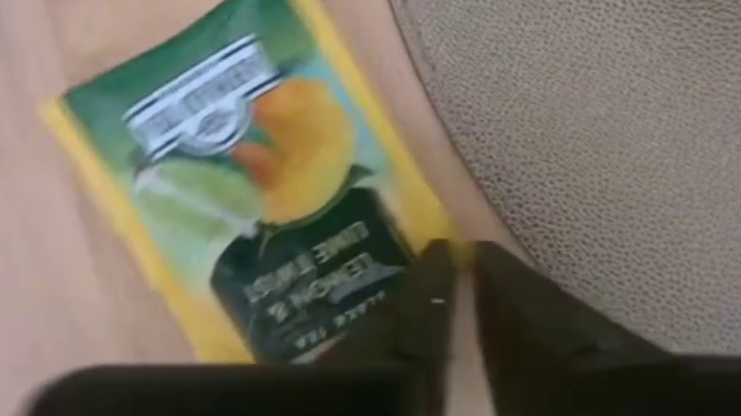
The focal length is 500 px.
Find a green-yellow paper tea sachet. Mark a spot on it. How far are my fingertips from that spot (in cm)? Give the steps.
Where the fingertips would meet: at (468, 260), depth ≈ 10.9 cm
Green-yellow paper tea sachet: at (231, 141), depth ≈ 10.9 cm
Ahead = object depth - fingertip depth = 10.9 - 10.9 = 0.0 cm
Right of the fingertips ≈ -5.2 cm
Down from the fingertips ≈ -2.6 cm
Distance = sqrt(ahead^2 + right^2 + down^2) = sqrt(0.0^2 + (-5.2)^2 + (-2.6)^2) = 5.8 cm
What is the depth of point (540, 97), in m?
0.111
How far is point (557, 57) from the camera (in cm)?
11.1
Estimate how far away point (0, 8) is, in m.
0.117
